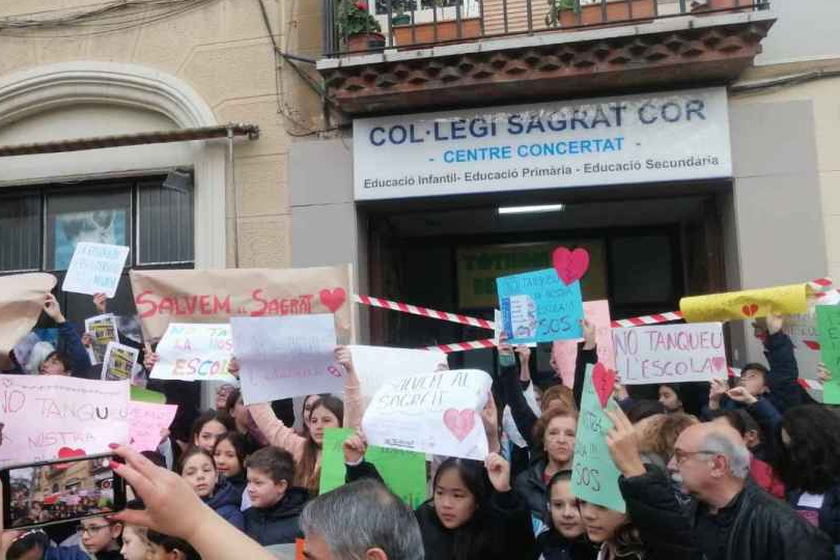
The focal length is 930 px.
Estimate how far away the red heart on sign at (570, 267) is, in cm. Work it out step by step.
Edges: (551, 260), (590, 260)
True size: about 19.6 cm
Size in pixels = 590 - 551 = 39 px
Distance = focal length * true size / size in pixels = 930 * 19.6 / 39 = 467.4 cm
